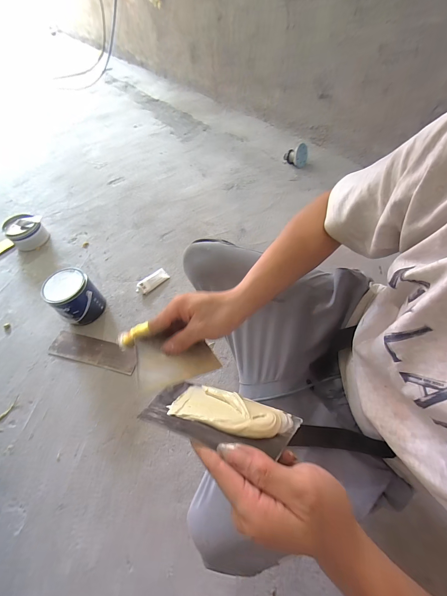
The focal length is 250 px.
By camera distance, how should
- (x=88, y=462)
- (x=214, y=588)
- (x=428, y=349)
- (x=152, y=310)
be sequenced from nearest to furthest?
(x=428, y=349) → (x=214, y=588) → (x=88, y=462) → (x=152, y=310)

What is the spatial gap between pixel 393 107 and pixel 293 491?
4.584 feet

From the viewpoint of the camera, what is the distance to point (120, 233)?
1.169 metres

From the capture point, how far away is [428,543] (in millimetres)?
576

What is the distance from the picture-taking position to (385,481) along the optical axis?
1.318ft

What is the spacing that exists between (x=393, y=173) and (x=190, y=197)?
1147 mm

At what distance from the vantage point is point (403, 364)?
0.266m

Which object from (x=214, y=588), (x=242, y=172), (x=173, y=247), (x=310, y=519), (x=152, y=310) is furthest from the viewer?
(x=242, y=172)

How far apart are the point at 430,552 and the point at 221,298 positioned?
74.4 cm

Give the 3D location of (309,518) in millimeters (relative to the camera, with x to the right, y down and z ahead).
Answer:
(60, 153, 183)

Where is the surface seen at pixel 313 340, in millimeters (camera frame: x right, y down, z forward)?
(165, 76, 471)

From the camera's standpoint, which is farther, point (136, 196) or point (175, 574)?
point (136, 196)

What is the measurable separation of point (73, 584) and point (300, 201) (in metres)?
1.454

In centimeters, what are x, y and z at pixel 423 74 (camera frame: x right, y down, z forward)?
(76.4, -85.6, 95.0)

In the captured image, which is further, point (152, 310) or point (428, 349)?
point (152, 310)

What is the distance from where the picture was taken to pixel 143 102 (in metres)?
1.817

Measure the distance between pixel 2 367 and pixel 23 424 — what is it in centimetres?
23.0

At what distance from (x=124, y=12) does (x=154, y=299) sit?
207.9cm

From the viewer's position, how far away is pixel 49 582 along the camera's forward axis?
0.582 m

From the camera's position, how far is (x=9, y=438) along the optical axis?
741mm

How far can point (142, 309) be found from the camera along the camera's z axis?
95.2 cm

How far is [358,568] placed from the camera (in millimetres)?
199

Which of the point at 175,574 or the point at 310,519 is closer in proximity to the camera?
the point at 310,519
